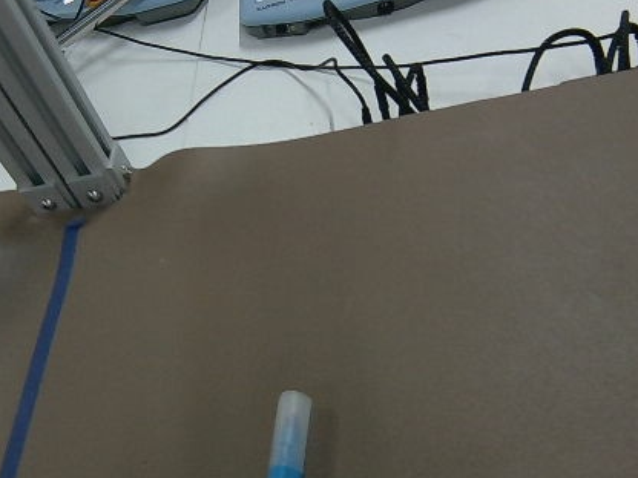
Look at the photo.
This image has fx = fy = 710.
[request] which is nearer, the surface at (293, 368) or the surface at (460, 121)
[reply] The surface at (293, 368)
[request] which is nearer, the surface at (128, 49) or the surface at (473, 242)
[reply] The surface at (473, 242)
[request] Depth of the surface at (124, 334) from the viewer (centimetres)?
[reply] 38.7 centimetres
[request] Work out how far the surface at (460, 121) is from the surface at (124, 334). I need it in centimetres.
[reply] 23.6 centimetres
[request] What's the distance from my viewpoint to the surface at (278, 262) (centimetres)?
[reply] 39.6 centimetres
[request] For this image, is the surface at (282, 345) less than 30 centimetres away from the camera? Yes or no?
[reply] No
